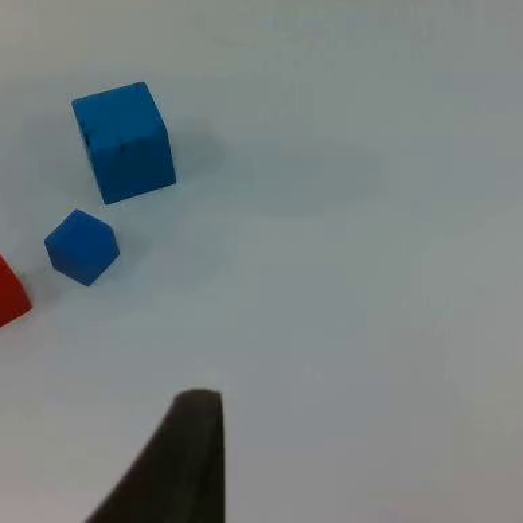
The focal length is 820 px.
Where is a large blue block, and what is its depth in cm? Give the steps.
Position in the image: (123, 129)
Edge pixels: (110, 90), (143, 192)
Apparent span = sqrt((143 - 110)**2 + (192 - 90)**2) = 107 px
Real span ~ 6.8 cm
Depth = focal length * real span / apparent span = 820 * 6.8 / 107 = 52.1 cm
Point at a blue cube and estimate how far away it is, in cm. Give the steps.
Position in the image: (81, 246)
Edge pixels: (58, 271), (105, 224)
Apparent span = sqrt((105 - 58)**2 + (271 - 224)**2) = 66 px
Real span ~ 4.0 cm
Depth = focal length * real span / apparent span = 820 * 4.0 / 66 = 49.7 cm
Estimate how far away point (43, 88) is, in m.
0.600
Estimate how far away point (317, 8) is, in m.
0.651
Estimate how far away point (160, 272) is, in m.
0.487
